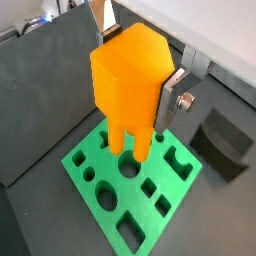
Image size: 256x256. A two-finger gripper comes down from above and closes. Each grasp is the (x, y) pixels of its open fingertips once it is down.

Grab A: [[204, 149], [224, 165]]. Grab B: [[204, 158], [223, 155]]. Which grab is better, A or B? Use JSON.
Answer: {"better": "B", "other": "too_narrow"}

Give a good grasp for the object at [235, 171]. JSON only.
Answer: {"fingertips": [[195, 151], [219, 146]]}

